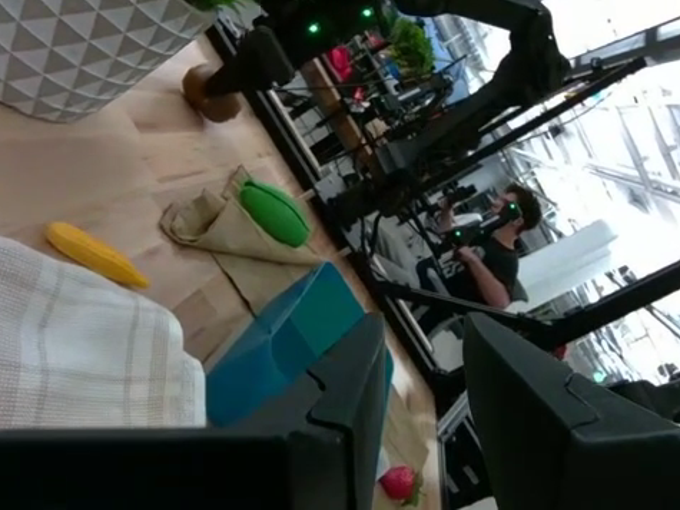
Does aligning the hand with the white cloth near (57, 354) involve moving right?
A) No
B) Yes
A)
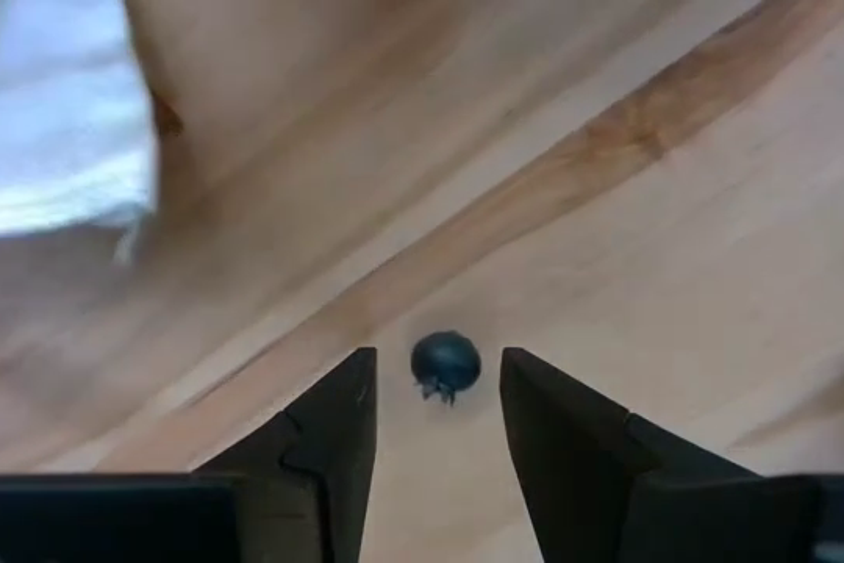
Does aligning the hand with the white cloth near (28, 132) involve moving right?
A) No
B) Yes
A)
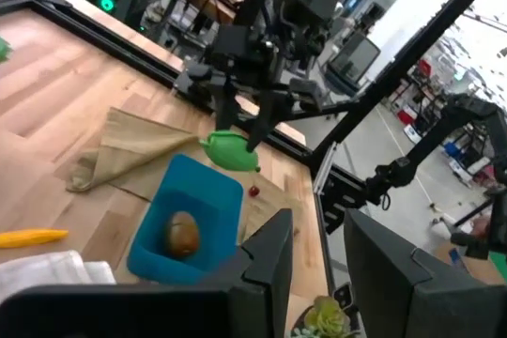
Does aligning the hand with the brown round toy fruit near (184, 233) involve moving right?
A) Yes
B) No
B)
